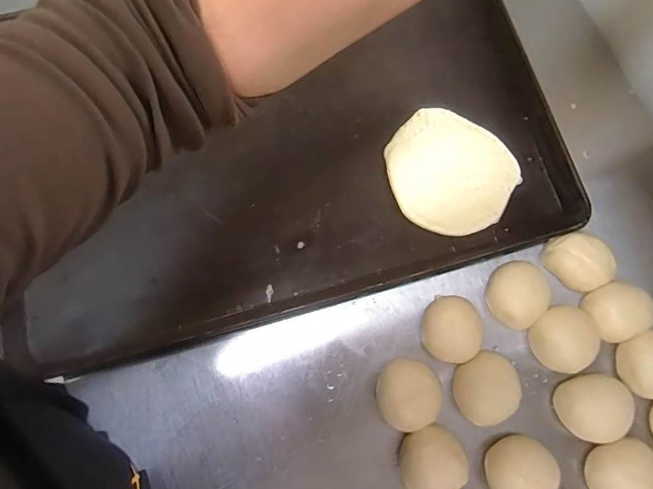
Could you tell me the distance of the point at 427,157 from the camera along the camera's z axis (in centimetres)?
51.4

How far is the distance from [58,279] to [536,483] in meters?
0.500

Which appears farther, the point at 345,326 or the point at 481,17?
the point at 481,17

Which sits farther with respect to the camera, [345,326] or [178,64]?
[345,326]

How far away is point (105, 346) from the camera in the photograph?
45.3 centimetres

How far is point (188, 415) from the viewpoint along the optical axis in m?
0.448

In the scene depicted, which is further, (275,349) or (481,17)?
(481,17)

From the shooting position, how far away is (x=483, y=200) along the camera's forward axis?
0.501 metres

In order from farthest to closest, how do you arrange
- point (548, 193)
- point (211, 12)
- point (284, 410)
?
point (548, 193), point (284, 410), point (211, 12)

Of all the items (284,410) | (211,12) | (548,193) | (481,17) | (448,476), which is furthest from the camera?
(481,17)

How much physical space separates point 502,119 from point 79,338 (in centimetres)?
51.9

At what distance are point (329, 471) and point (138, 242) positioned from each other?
0.300 metres

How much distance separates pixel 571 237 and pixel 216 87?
39.5cm

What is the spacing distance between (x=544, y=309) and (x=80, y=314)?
0.463 meters

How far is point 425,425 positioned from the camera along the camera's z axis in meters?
0.423

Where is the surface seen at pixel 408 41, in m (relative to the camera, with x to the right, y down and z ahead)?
(0.098, -0.243, 0.551)

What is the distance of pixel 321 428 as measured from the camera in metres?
0.445

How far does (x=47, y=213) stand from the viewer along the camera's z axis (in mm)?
186

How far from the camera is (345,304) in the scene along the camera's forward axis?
1.574 feet

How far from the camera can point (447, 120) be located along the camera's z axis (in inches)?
20.61

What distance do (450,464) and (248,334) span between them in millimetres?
224

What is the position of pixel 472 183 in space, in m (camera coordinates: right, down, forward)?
(0.161, -0.068, 0.507)

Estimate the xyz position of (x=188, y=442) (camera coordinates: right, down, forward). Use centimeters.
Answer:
(-13.2, 18.9, 44.0)
